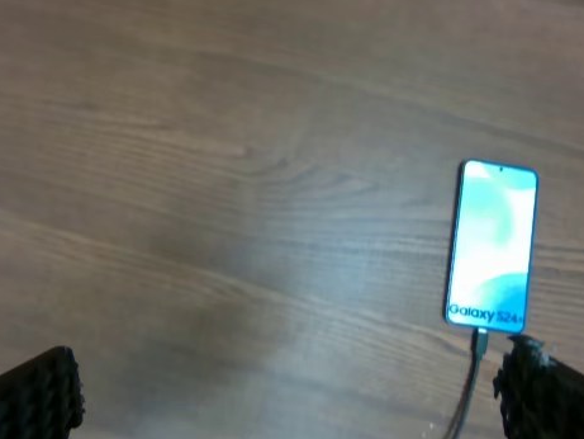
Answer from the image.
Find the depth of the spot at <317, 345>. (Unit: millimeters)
The depth is 379 millimeters.

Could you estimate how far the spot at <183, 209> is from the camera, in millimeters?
I'd estimate 384 millimeters.

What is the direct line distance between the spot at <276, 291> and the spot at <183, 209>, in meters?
I get 0.116 meters.

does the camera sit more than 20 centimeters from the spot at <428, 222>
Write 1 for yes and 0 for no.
1

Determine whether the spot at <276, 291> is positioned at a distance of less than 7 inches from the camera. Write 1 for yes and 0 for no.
0

